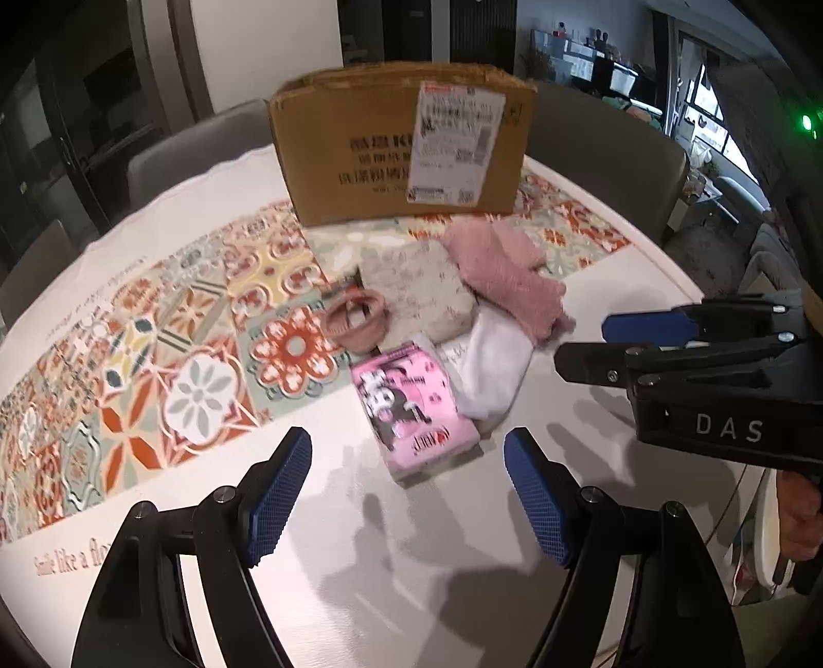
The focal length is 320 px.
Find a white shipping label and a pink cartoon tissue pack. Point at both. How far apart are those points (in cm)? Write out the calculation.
White shipping label: pixel (458, 119), depth ≈ 21.3 cm
Pink cartoon tissue pack: pixel (404, 390), depth ≈ 17.2 cm
Offset across the image ≈ 22.2 cm
Depth offset = 21.3 - 17.2 = 4.1 cm
Distance = √(offset across the image² + depth offset²) = √(22.2² + 4.1²) = 22.6 cm
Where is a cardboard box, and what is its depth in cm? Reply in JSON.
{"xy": [344, 126], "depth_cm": 21.2}
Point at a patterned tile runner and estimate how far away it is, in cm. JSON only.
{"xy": [212, 344], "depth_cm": 22.7}
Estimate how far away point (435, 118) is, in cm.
21.2
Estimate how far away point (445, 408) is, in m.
0.165
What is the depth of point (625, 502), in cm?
15.1
